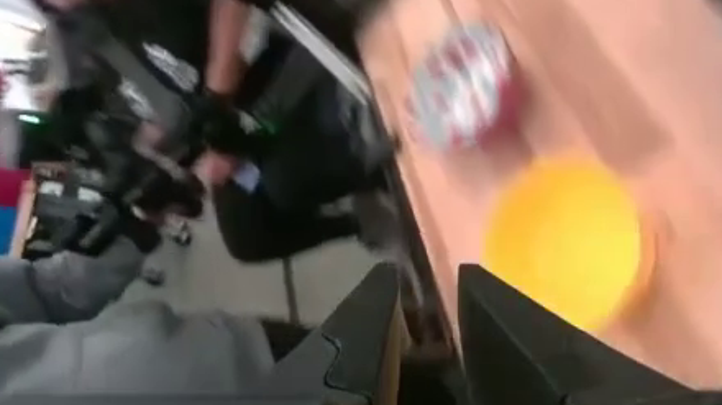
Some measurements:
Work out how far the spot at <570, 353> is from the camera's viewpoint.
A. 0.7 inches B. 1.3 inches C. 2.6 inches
C
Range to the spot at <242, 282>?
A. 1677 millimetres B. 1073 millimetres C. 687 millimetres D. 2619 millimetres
D
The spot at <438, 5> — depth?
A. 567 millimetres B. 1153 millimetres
A
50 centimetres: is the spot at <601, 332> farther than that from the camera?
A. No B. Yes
A
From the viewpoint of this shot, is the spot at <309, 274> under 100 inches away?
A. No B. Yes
B
